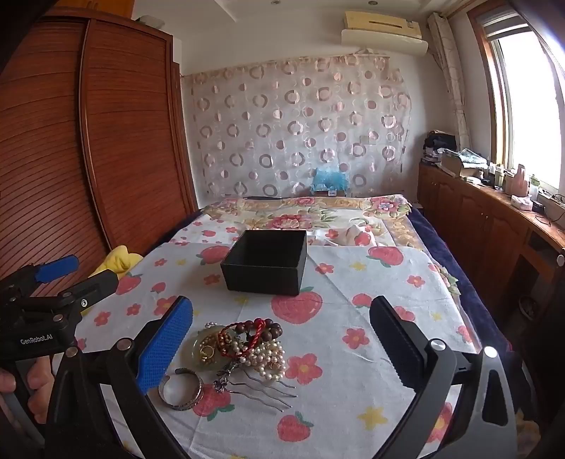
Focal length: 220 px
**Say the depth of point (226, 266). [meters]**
about 0.34 m

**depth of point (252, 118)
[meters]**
about 1.94 m

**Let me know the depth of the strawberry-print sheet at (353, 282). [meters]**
about 0.36 m

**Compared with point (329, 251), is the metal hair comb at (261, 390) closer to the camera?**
yes

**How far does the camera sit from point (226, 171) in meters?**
about 2.25 m

